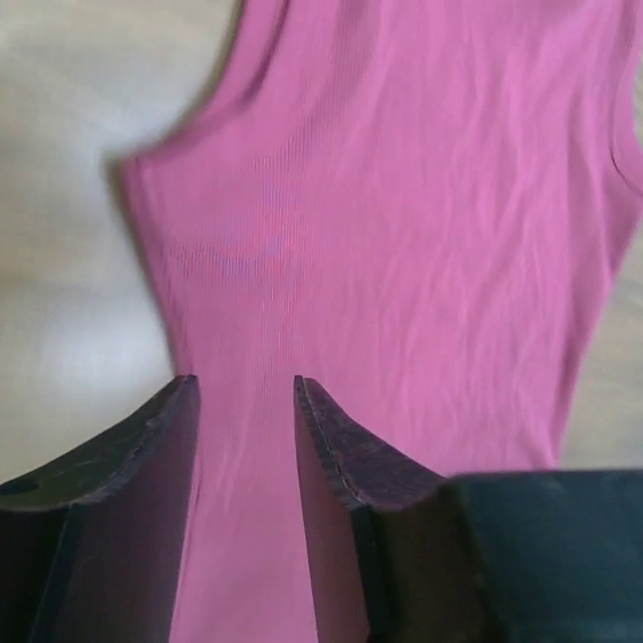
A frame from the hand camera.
- If the gripper swept sideways toward the armhole seen at <632, 166>, which of its sides, right or left, would the gripper reach first, as seen from the camera?
a. right
b. left
- b
- If a hook dragged the armhole seen at <632, 166> horizontally until it reached the nearer side edge of the picture, would it move left or right?
a. left
b. right
- b
